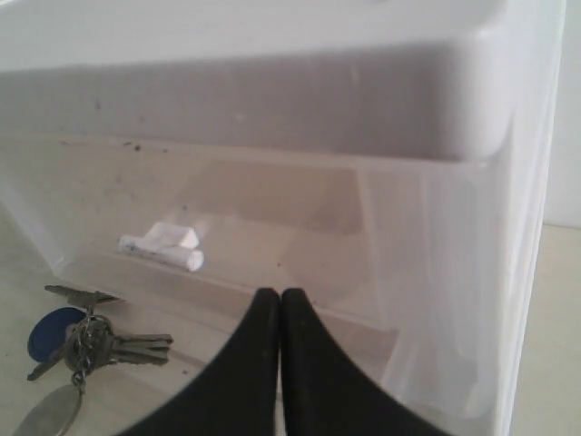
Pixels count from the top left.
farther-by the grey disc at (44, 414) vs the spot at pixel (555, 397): 6.3 centimeters
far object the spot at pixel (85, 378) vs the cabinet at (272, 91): the spot at pixel (85, 378)
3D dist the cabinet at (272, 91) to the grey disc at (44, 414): 33.4 centimeters
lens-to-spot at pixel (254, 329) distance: 9.2 centimeters
